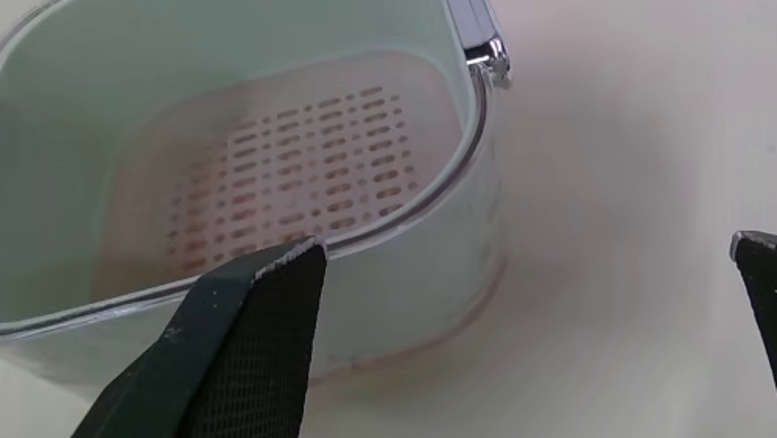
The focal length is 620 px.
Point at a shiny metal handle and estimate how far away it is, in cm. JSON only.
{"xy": [474, 17], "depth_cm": 16.3}
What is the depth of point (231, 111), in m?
0.245
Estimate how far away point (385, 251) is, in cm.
12.5
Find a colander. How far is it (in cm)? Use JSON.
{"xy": [204, 106], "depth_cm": 24.7}
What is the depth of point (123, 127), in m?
0.241
